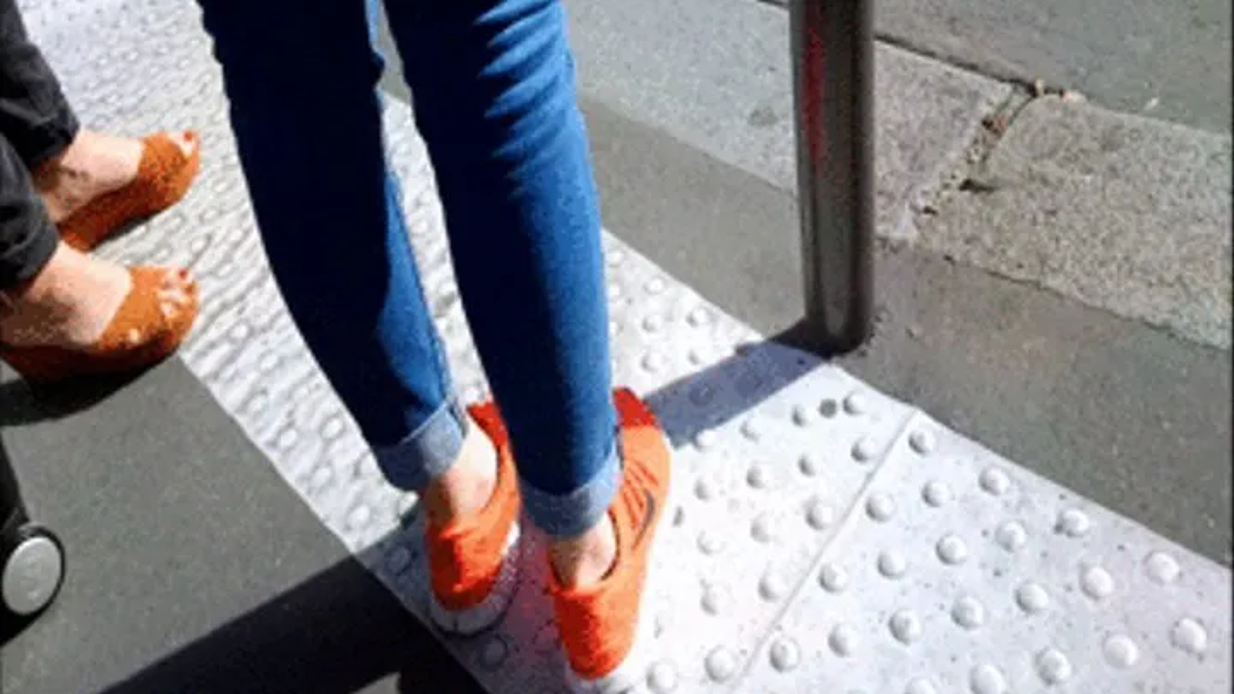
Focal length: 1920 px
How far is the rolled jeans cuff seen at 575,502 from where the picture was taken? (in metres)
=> roughly 2.12 metres
